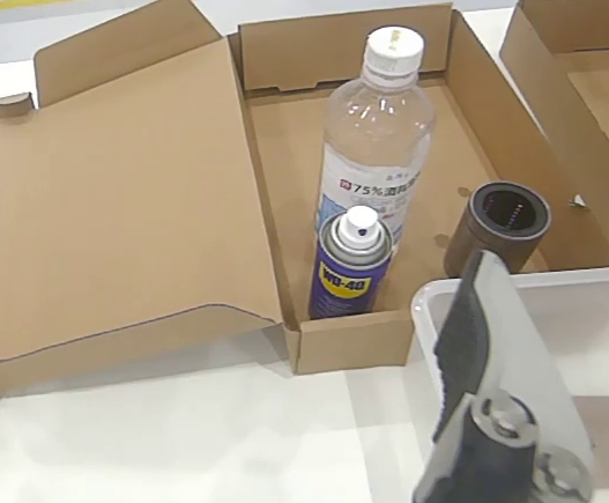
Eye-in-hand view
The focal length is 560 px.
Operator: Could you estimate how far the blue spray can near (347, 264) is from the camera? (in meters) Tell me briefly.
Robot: Somewhere near 0.33 metres.
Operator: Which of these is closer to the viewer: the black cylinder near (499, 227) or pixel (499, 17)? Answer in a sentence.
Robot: It's the black cylinder near (499, 227).
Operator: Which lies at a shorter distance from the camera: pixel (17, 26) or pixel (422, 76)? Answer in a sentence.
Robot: It's pixel (422, 76).
